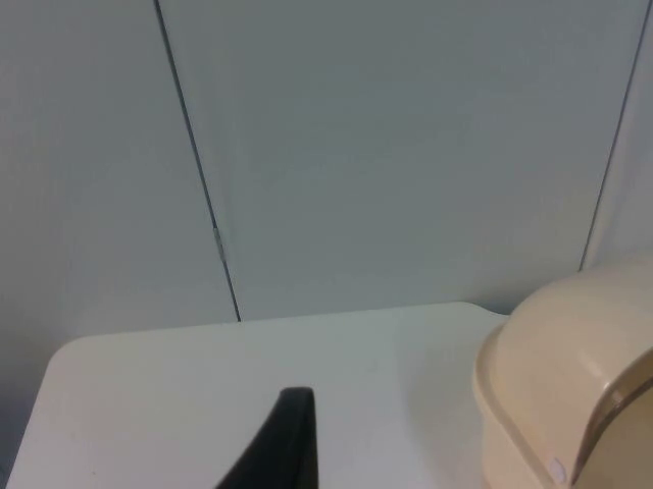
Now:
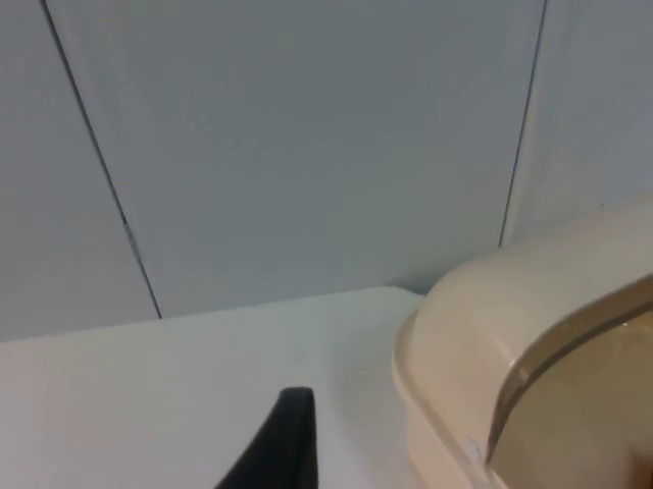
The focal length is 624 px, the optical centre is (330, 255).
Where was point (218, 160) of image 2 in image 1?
[307, 171]
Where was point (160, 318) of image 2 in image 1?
[239, 321]
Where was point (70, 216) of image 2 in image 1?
[166, 220]
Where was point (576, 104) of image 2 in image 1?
out of view
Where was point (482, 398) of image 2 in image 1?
[571, 419]
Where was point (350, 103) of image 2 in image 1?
[439, 119]
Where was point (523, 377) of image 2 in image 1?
[617, 400]
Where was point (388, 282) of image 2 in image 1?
[463, 298]
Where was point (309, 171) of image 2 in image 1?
[393, 185]
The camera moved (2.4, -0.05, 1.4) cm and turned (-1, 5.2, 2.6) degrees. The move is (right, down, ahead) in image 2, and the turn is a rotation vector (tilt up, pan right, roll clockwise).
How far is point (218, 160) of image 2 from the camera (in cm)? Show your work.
In image 1: (307, 171)
Lens distortion: small
With the camera's turn undone = (307, 171) rotated by (1, -5.2, -2.6) degrees = (246, 162)
Disparity in x = 246 − 218 = 28 px
Pixels from centre = 246 − 330 = -84 px
Depth = (focal length × move right − pixels from centre × move ahead) ÷ disparity = (624 × 2.4 − (-84) × 1.4) ÷ 28 = (1497.6 − (-117.6)) ÷ 28 = 1615.2 ÷ 28 = 57.7 cm
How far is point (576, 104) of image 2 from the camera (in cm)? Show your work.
In image 1: out of view, so can't triangulate
Depth by eye ≈ 61.2 cm
